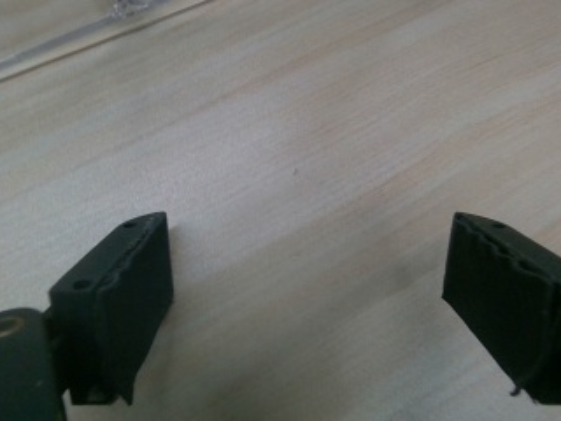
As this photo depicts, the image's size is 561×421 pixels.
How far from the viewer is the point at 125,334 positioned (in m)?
0.067

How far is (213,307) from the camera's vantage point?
0.347ft

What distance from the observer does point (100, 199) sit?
0.105m

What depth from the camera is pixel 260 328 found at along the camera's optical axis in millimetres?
107

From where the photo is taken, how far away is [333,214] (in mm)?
115

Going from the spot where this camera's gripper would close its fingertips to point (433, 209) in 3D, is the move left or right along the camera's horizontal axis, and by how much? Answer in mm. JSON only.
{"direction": "right", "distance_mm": 41}

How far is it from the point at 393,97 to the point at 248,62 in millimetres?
49

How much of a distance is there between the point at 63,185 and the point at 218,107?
0.049 meters

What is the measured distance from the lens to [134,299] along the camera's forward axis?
0.234ft

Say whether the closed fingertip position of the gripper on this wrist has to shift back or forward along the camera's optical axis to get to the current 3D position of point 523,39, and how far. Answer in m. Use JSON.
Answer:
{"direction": "forward", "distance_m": 0.024}

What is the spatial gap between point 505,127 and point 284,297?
0.309 feet

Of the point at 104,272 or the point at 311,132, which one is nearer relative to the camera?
the point at 104,272

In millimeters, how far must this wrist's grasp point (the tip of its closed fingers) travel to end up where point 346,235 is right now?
13

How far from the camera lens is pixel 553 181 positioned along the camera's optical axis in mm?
129

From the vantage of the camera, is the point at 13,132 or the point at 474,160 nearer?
the point at 13,132

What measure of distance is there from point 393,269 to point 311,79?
0.213 feet

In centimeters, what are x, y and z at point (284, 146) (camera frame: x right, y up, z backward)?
(0.1, 2.0, -11.7)

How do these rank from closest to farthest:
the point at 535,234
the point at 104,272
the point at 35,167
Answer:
the point at 104,272 → the point at 35,167 → the point at 535,234

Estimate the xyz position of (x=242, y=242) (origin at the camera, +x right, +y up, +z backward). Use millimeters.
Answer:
(-11, -9, -110)

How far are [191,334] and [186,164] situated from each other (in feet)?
0.158

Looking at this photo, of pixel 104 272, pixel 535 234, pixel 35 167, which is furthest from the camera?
pixel 535 234

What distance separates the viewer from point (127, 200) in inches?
4.20

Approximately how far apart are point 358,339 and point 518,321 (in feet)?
0.154

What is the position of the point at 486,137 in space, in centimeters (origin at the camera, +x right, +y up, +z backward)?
(6.9, 2.4, -12.8)

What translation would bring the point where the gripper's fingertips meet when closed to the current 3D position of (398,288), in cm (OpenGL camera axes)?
(2.8, -1.6, -0.1)

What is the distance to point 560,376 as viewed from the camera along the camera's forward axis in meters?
0.066
